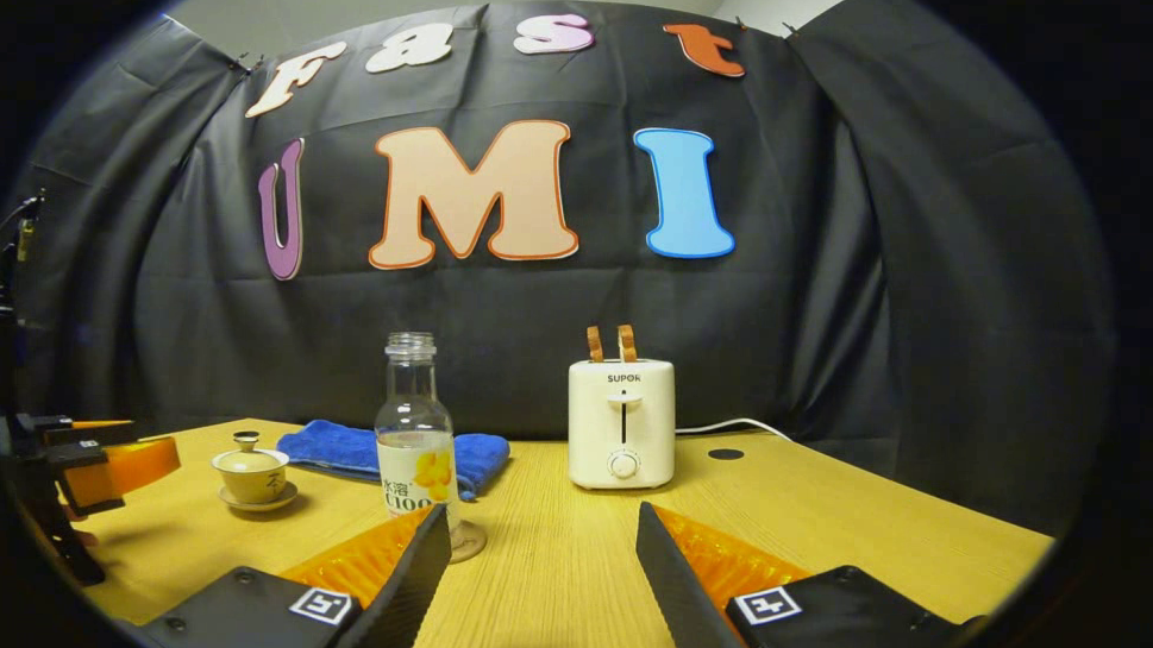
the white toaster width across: 12.6cm
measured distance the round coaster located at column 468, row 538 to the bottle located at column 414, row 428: 14.2cm
